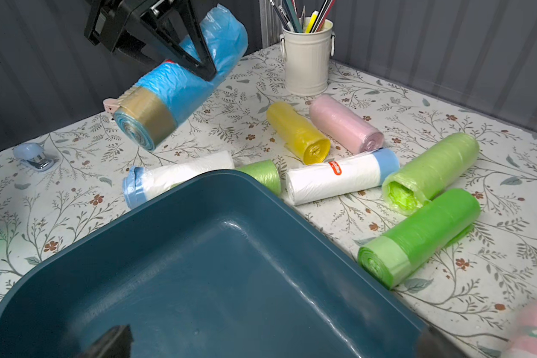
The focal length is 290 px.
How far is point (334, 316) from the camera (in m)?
0.271
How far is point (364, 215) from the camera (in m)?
0.369
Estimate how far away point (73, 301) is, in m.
0.278
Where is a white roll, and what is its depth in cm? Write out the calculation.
Position in the image: (332, 178)
Edges: (287, 189), (397, 163)
Apparent span = √((397 − 287)² + (189 − 163)²) = 113 px
Physical span ≈ 14.9 cm
Depth = focal length × physical span / apparent span = 290 × 14.9 / 113 = 38.2 cm
